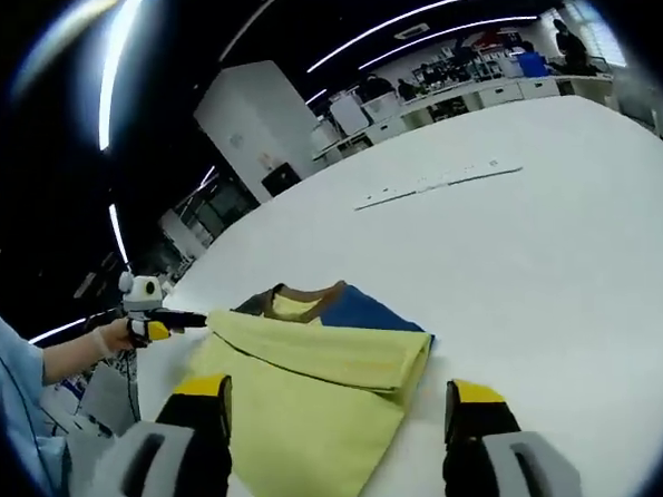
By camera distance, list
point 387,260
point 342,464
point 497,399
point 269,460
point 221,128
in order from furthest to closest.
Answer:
1. point 221,128
2. point 387,260
3. point 269,460
4. point 342,464
5. point 497,399

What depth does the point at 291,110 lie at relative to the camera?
2838mm

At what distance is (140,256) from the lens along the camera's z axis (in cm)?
435.1

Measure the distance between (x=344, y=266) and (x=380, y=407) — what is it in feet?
0.643

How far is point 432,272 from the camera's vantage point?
202 mm

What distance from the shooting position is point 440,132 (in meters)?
0.558

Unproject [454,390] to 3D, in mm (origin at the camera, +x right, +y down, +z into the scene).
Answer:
(53, 60, 78)

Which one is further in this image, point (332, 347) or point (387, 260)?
point (387, 260)

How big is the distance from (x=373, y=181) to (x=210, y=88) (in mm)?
3251

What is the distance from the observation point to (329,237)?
396mm

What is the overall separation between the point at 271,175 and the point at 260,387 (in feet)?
8.788

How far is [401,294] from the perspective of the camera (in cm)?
20.5

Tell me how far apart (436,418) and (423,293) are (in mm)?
109

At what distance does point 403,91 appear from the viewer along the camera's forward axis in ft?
13.463

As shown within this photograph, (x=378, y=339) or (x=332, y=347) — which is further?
(x=332, y=347)

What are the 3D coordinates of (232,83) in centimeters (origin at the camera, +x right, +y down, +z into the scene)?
(-123.3, -211.6, 222.5)

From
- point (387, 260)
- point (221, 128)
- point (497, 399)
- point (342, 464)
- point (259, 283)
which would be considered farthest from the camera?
point (221, 128)

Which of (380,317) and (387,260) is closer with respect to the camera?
(380,317)

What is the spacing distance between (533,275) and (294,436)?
21.4 cm

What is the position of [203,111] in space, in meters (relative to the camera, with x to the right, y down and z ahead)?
(-1.841, -2.032, 2.626)

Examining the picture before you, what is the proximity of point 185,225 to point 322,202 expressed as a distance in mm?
5924

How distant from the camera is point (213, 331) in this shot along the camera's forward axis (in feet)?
1.093

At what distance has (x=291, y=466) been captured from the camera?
107 mm
